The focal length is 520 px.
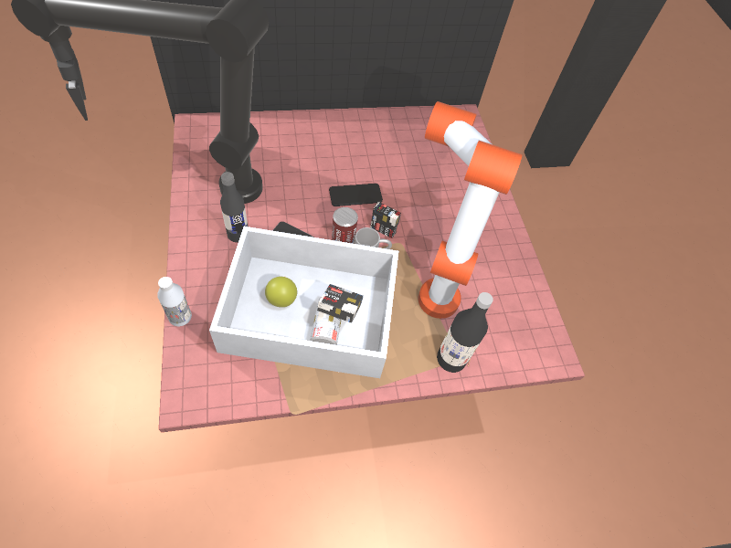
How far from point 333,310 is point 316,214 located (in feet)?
1.311

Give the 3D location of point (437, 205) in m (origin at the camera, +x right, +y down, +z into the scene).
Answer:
(0.218, -0.210, 1.585)

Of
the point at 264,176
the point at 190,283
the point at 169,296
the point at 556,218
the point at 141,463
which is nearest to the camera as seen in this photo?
the point at 169,296

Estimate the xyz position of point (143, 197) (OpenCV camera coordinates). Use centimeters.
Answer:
(-106.3, -36.6, 249.8)

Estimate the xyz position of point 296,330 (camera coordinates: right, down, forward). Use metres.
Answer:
(-0.174, 0.142, 1.312)

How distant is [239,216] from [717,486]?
2039 millimetres

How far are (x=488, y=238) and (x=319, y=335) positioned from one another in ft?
1.998

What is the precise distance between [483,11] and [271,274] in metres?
1.007

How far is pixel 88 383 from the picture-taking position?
199.2 centimetres

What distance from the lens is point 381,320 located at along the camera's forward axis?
1.349 meters

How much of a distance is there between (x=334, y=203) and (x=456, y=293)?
0.453 metres

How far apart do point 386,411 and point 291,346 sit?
0.972m

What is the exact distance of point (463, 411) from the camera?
6.783ft

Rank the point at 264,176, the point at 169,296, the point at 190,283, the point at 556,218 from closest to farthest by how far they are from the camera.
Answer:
the point at 169,296
the point at 190,283
the point at 264,176
the point at 556,218

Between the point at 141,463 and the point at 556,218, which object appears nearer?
the point at 141,463

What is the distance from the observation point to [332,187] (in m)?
1.574

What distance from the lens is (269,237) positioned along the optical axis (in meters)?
1.329

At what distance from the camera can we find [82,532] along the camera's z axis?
172.2 centimetres

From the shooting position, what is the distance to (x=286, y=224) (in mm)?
1483

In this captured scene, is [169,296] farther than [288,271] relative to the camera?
No

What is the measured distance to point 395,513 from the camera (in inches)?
72.49

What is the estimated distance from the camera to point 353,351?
1167 mm

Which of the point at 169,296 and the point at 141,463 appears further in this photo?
the point at 141,463
